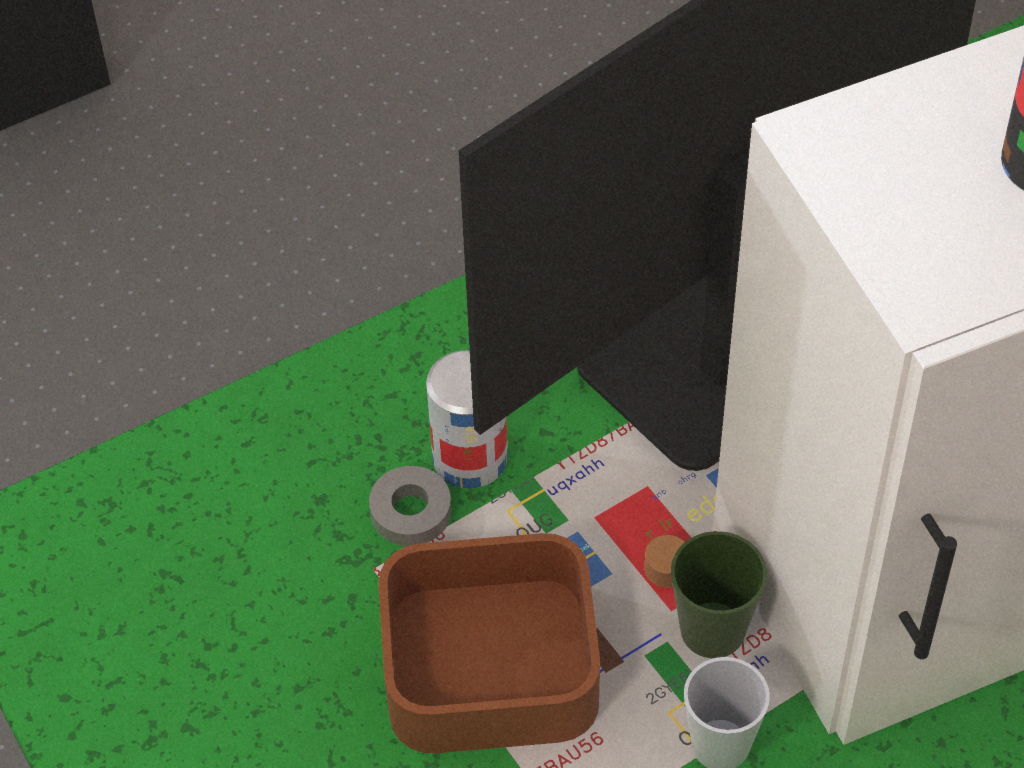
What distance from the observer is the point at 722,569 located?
193.7 centimetres

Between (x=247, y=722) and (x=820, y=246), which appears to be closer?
(x=820, y=246)

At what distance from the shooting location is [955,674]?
1.88 m

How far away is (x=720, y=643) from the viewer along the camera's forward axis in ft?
6.29

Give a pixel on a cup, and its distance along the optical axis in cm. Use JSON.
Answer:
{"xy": [725, 708], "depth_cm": 189.5}

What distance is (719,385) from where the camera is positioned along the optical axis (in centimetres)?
209.1

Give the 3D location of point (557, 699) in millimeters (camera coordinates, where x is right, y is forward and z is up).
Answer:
(36, 1849, -249)

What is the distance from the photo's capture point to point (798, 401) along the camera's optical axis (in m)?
1.70

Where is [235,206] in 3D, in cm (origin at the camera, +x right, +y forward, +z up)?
(-35.8, 303.4, 23.0)

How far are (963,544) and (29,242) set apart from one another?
1643mm

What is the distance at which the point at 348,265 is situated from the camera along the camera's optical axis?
2.97 m

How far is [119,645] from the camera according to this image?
77.26 inches

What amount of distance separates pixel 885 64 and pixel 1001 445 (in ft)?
1.58

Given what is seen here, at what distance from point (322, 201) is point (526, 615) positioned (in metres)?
1.18

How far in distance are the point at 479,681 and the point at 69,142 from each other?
1.42 metres

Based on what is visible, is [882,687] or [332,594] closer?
[882,687]

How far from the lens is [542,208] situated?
1740 millimetres

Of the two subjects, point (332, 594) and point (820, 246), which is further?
point (332, 594)
